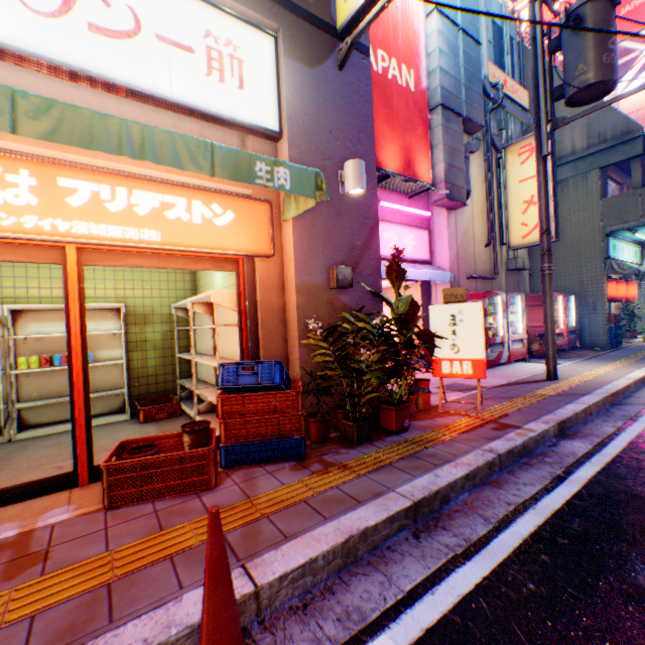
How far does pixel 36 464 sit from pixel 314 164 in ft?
16.8

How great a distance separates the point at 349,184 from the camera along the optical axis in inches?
174

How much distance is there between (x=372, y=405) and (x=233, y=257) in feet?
8.84

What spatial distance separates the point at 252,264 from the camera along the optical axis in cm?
430

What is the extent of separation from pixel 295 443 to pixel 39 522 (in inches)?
87.9

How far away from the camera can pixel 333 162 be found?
4.67 m

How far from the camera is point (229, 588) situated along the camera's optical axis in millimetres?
1518

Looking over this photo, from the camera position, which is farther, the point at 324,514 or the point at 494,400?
the point at 494,400

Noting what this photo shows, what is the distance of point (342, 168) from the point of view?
476cm

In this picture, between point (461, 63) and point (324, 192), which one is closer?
point (324, 192)

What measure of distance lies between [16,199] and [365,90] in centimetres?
479

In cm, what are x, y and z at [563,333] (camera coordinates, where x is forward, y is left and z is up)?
(1158, -867, -38)

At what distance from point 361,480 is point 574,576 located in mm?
1592

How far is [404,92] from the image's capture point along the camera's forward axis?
8.02 meters

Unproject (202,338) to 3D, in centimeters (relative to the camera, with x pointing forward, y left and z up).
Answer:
(630, 235, -31)

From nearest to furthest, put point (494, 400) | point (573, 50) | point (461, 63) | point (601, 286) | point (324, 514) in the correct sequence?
point (324, 514) → point (494, 400) → point (573, 50) → point (461, 63) → point (601, 286)

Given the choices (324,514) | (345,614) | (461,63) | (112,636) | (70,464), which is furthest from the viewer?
(461,63)

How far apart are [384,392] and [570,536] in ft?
8.42

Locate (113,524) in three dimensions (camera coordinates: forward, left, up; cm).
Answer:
(254, 165, -159)

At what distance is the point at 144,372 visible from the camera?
6172 millimetres

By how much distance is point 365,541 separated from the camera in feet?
7.66

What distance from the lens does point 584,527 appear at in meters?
2.53
